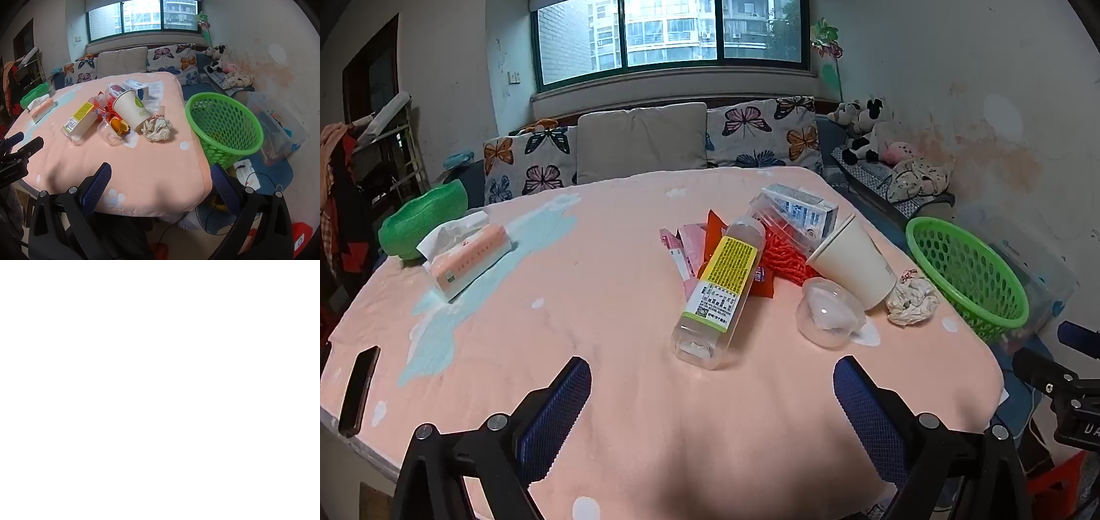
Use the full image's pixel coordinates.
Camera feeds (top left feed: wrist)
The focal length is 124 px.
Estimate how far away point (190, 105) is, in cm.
36.1
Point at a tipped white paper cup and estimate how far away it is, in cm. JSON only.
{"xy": [131, 110], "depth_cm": 26.9}
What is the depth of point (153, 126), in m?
0.269
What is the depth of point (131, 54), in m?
1.120
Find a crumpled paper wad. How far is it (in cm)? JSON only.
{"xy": [158, 129], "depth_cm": 25.9}
